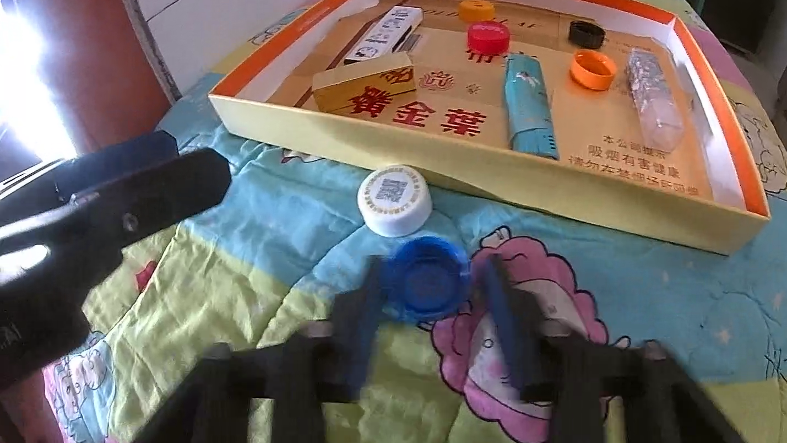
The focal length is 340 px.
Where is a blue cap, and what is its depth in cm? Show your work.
Location: (427, 277)
Edges: (422, 237), (431, 320)
Apparent size = √((431 - 422)² + (320 - 237)²) = 83 px
Real size ≈ 3.0 cm
Depth = focal length × real size / apparent size = 340 × 3.0 / 83 = 12.3 cm
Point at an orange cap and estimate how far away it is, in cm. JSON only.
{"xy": [582, 71], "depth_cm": 18.7}
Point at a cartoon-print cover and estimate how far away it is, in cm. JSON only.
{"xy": [439, 429], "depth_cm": 8.9}
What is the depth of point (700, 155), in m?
0.159
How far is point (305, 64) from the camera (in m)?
0.227
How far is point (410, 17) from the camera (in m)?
0.230
